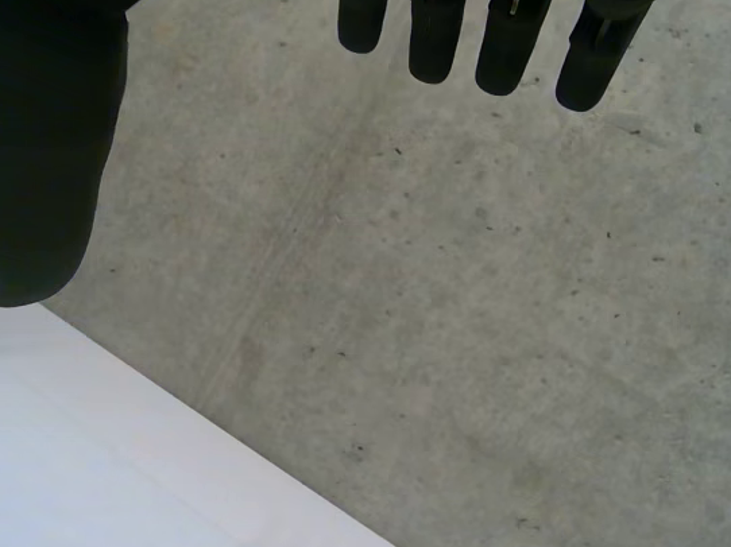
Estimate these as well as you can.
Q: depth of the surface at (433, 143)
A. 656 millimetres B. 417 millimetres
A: A
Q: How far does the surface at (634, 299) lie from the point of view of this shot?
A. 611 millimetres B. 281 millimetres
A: A
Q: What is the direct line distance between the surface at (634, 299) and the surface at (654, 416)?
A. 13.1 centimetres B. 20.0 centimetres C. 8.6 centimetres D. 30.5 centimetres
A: A
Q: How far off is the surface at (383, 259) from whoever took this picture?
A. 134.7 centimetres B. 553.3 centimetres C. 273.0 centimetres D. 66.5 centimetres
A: D
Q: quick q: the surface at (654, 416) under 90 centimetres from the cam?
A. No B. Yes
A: B
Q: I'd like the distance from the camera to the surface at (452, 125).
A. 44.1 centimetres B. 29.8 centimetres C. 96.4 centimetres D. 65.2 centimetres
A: D
